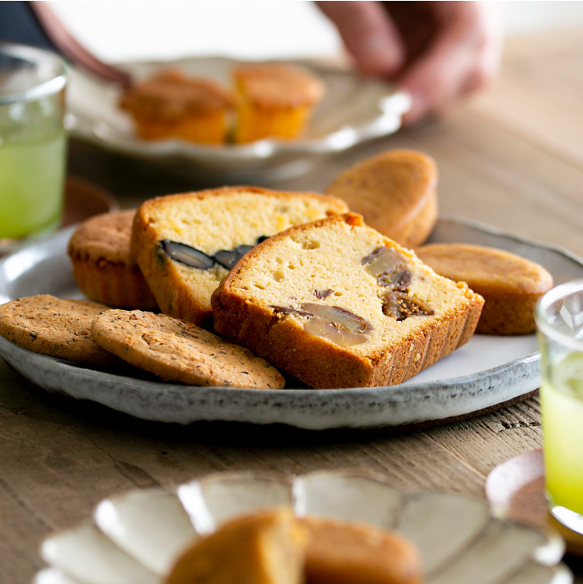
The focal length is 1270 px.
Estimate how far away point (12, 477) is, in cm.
36.1
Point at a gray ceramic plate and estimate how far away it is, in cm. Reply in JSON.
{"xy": [239, 162], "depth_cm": 53.4}
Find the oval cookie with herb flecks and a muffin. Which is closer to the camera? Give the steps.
Oval cookie with herb flecks: at (181, 351), depth: about 37.0 cm
Muffin: at (179, 108), depth: about 57.0 cm
Depths: 37.0 < 57.0
Closer: oval cookie with herb flecks
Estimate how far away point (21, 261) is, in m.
0.448
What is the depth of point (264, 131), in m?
0.591
